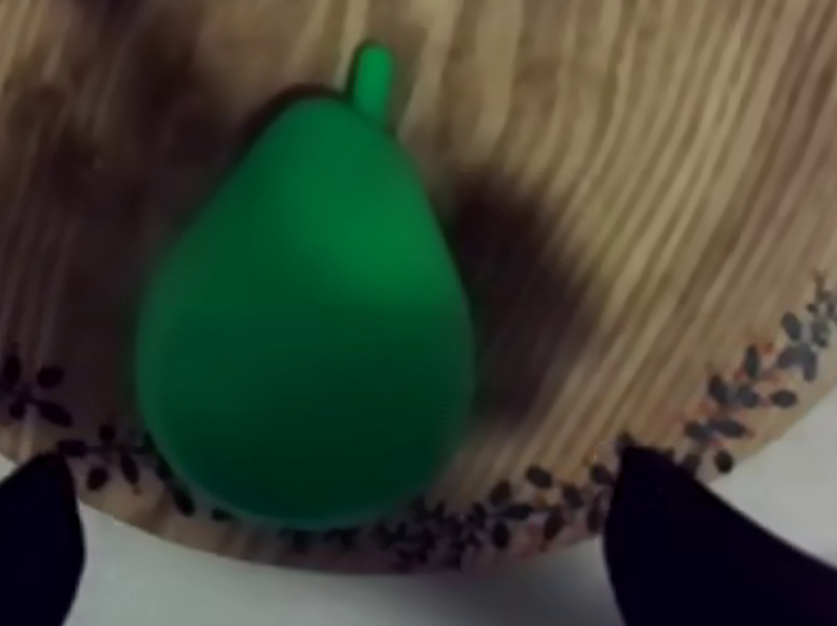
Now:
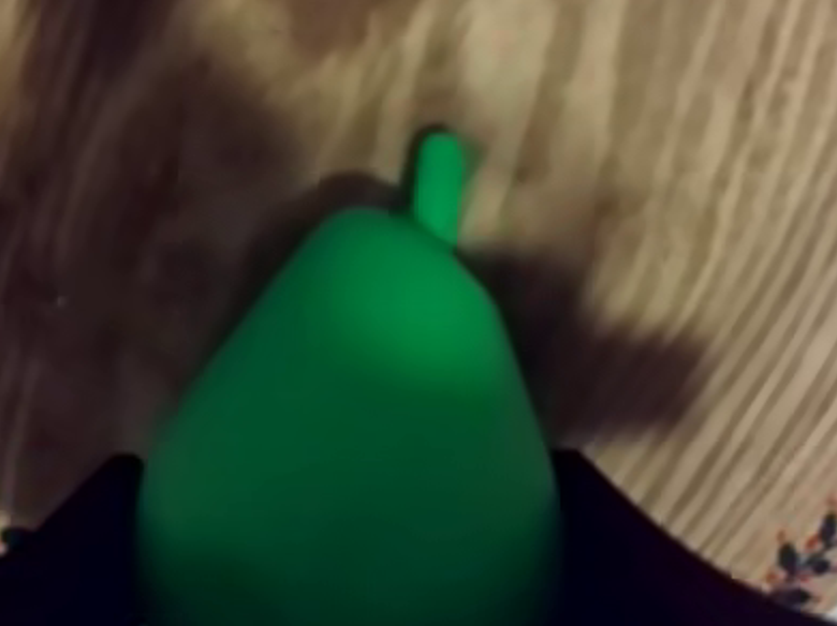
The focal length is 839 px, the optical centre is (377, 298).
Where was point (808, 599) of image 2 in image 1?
[742, 432]
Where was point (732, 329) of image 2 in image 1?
[642, 175]
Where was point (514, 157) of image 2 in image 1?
[448, 38]
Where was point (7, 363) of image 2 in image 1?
[51, 220]
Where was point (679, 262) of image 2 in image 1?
[588, 119]
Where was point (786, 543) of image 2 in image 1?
[714, 373]
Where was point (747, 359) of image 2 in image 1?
[656, 203]
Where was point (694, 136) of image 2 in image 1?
[590, 17]
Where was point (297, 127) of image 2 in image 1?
[283, 19]
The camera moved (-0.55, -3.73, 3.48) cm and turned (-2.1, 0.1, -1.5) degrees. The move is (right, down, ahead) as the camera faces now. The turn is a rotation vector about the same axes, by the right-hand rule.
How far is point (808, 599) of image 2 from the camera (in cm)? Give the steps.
In image 1: (742, 432)
Lens distortion: too large to triangulate
Estimated depth ≈ 15.7 cm
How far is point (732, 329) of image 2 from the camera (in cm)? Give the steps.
In image 1: (642, 175)
Lens distortion: too large to triangulate
Estimated depth ≈ 14.0 cm
